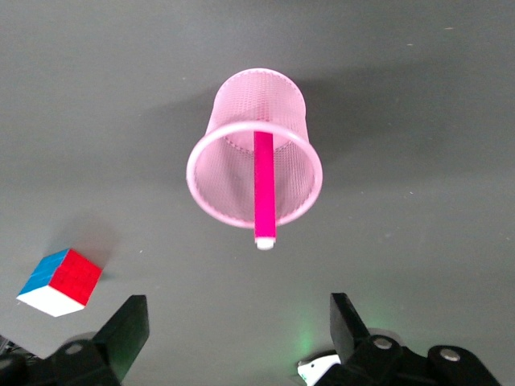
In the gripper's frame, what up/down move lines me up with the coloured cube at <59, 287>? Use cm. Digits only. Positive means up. -7.3
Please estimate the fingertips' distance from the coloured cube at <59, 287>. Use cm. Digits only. 33.8
